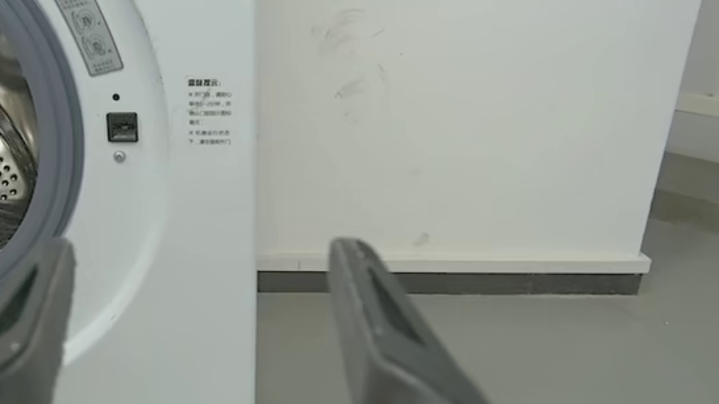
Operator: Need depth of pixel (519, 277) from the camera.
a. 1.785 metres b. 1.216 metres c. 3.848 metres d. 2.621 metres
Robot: b.
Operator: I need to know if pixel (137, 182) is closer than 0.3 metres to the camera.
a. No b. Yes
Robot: a.
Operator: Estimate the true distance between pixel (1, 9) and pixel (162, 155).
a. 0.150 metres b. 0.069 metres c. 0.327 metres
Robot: a.
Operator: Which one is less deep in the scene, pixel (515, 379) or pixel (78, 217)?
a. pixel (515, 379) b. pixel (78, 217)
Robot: b.
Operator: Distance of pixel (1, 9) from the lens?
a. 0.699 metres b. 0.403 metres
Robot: b.
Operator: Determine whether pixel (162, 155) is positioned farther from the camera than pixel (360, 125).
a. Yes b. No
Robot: b.
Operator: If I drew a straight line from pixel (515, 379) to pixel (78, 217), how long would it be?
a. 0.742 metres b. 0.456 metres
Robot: a.
